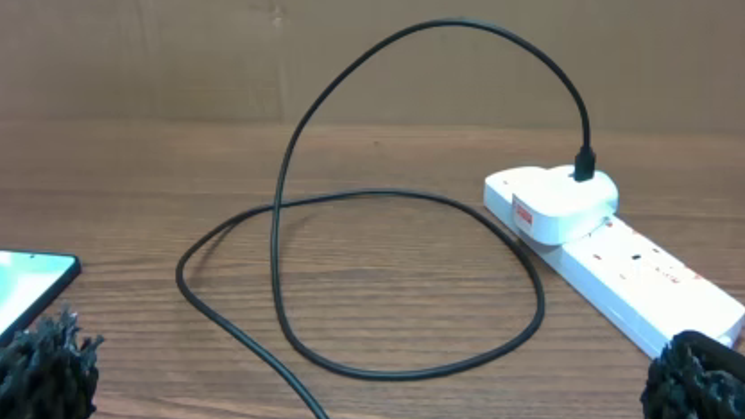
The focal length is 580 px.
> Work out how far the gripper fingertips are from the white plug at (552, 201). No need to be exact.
0.31 metres.
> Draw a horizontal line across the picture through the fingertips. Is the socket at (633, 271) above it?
Yes.
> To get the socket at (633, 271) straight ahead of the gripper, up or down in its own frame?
Down.
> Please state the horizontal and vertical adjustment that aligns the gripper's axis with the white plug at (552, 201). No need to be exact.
Right by 0.11 metres, down by 0.12 metres.
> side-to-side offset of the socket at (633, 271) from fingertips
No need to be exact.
Right by 0.15 metres.
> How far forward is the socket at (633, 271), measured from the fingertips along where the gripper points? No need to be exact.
0.23 metres.
